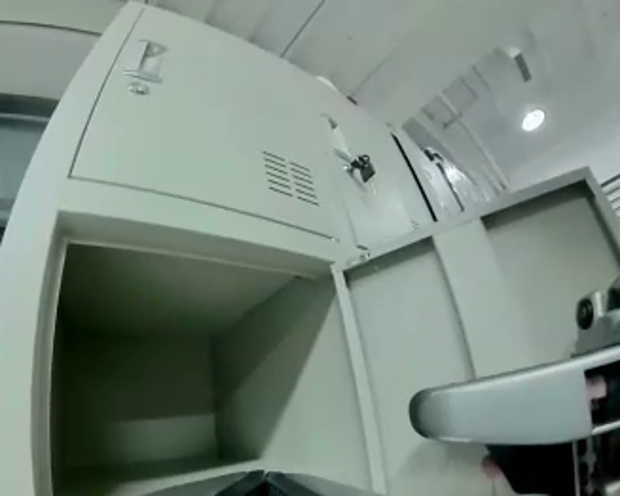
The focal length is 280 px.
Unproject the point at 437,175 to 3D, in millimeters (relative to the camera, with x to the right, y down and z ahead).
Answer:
(362, -218, 831)

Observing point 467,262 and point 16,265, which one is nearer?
point 16,265

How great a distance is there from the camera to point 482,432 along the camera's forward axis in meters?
0.094

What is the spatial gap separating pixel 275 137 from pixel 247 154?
0.229ft

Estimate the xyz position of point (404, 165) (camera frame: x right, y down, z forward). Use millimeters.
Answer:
(208, -186, 648)

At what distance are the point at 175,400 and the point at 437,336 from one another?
0.478m

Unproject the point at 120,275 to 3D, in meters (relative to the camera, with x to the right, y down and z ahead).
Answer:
(-0.198, 0.020, 0.264)

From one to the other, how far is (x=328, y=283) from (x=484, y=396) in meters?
0.228

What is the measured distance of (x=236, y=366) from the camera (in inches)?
17.89

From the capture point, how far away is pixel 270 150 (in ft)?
1.079

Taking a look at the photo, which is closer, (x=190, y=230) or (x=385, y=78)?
(x=190, y=230)

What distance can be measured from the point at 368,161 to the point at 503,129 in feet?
19.338

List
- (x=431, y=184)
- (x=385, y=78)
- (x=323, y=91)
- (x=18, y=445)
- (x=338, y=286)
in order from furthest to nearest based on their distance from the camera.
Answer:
(x=385, y=78) > (x=431, y=184) > (x=323, y=91) > (x=338, y=286) > (x=18, y=445)

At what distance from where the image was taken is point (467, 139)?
4945mm

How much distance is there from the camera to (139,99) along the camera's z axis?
0.815 feet

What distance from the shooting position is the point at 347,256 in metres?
0.315

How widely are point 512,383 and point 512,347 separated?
0.116 metres

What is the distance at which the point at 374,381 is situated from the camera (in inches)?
9.49

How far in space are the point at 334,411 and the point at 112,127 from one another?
342mm

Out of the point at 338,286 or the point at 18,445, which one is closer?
the point at 18,445

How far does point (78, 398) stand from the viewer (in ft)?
1.132

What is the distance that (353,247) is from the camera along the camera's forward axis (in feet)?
1.087

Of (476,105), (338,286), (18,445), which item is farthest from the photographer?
(476,105)
